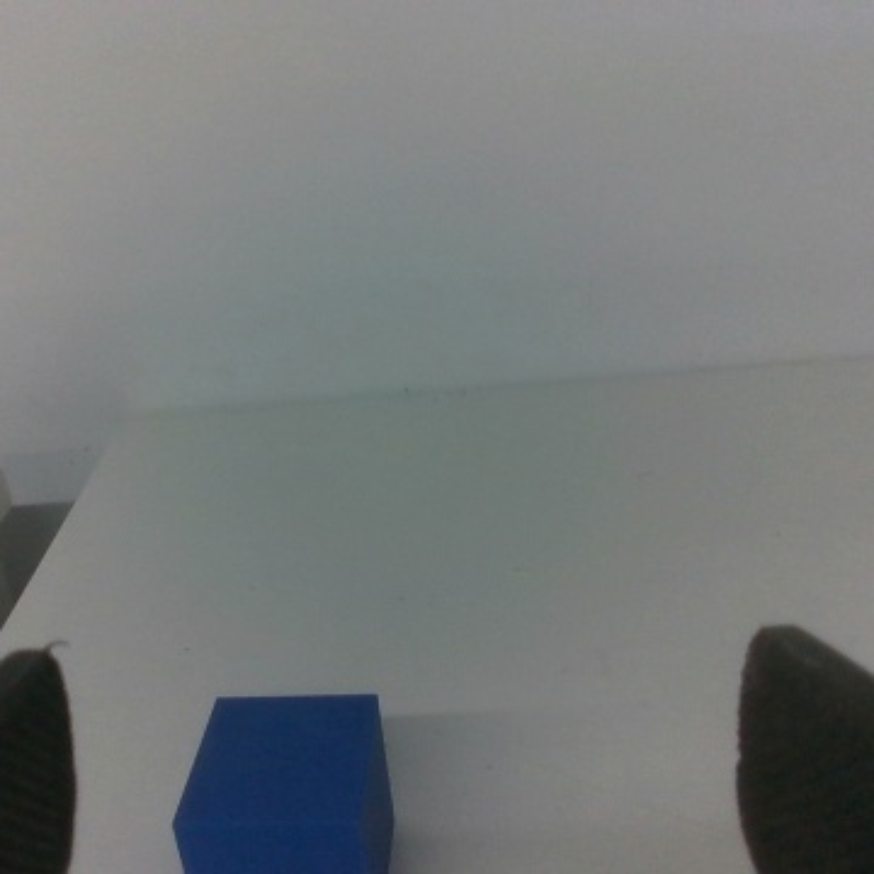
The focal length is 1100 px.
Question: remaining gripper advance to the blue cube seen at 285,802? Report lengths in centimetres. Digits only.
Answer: 14.2

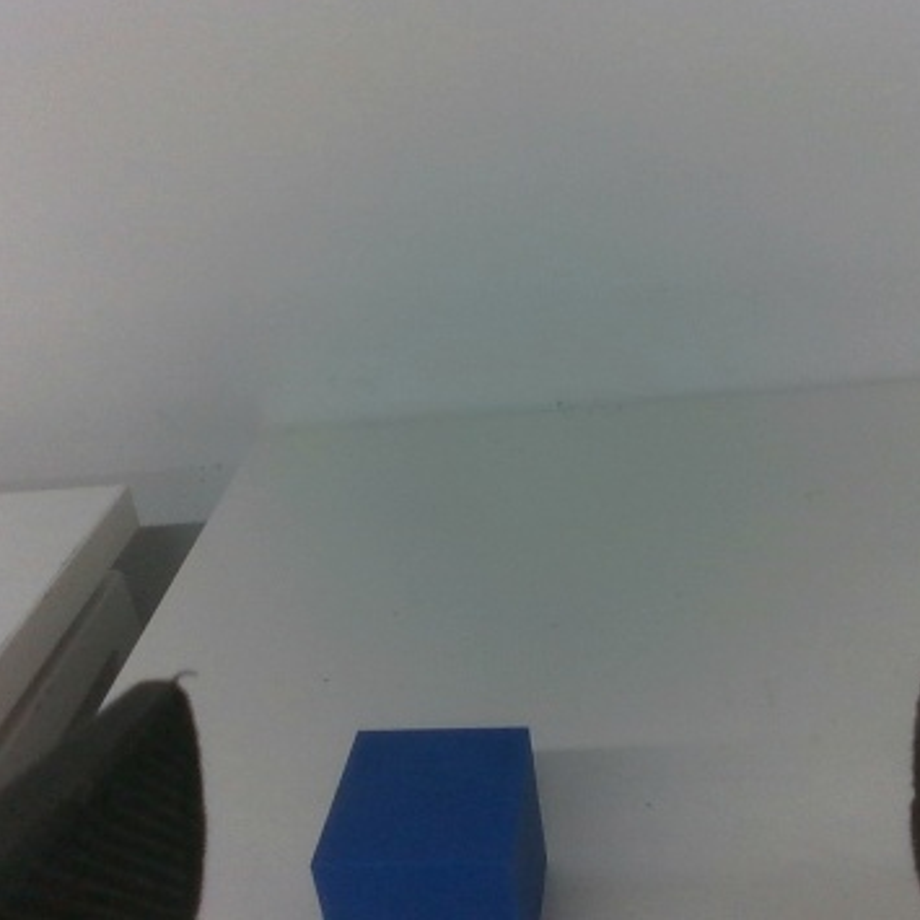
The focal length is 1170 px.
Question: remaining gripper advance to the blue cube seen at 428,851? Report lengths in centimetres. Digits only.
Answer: 13.8

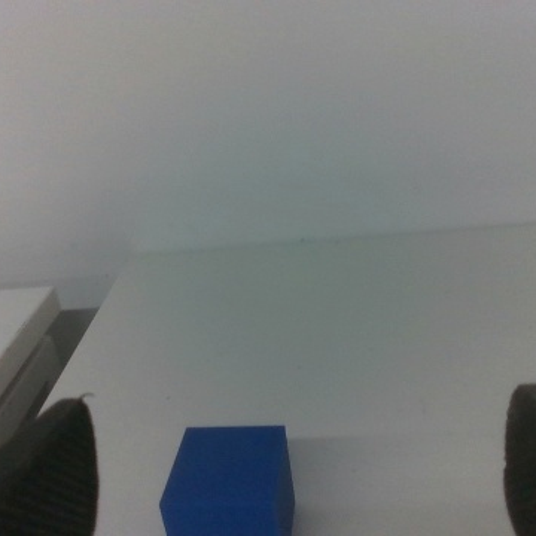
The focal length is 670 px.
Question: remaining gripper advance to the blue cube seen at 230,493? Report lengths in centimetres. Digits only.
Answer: 14.0

